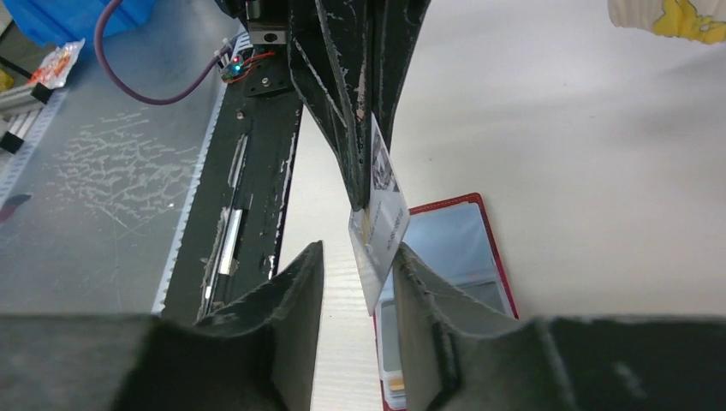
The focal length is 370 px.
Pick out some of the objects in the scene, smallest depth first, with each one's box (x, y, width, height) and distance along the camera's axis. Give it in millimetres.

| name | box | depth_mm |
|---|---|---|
| red and white box | [373, 194, 145, 217] | 289 |
| clear plastic snack packet | [28, 39, 57, 50] | 661 |

